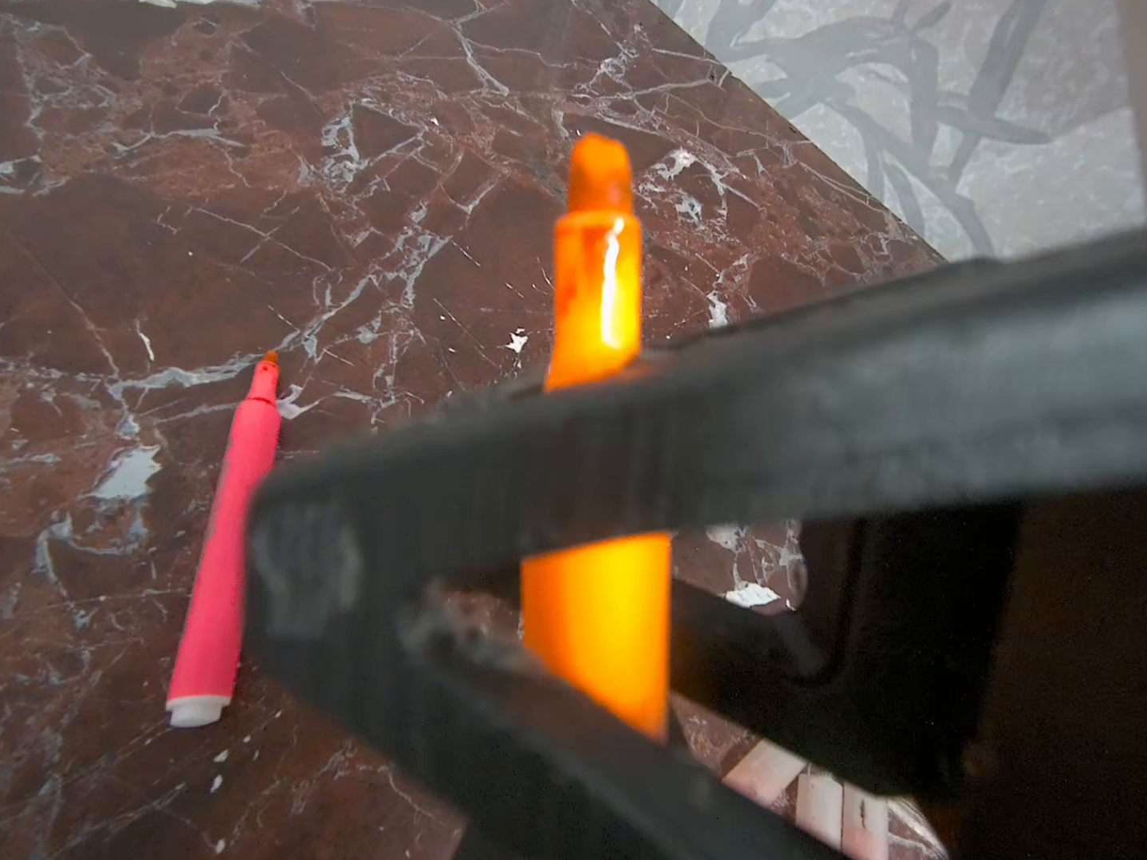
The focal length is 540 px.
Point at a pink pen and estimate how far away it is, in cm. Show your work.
Position in the image: (214, 620)
Edge pixels: (193, 726), (277, 356)
Size in pixels = √((277 − 193)² + (726 − 356)²) = 379 px
True size ≈ 12.1 cm
Depth = focal length × true size / size in pixels = 540 × 12.1 / 379 = 17.2 cm
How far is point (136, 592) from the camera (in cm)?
17.0
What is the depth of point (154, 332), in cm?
21.3
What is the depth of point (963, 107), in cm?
49.5
